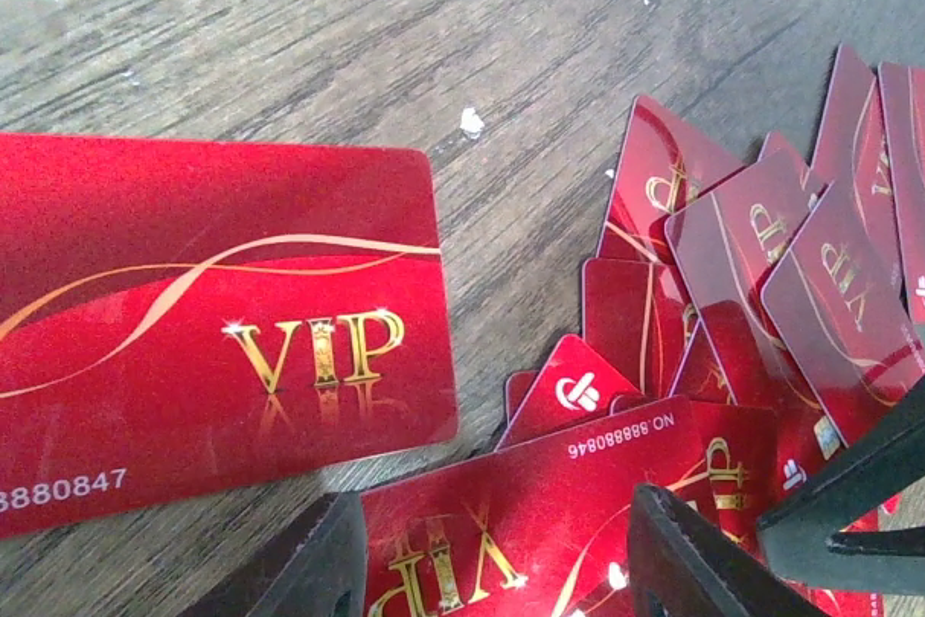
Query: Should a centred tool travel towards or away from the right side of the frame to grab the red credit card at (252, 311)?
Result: away from
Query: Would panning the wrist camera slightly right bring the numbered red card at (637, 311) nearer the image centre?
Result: yes
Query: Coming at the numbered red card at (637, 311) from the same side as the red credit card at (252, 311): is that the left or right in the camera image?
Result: left
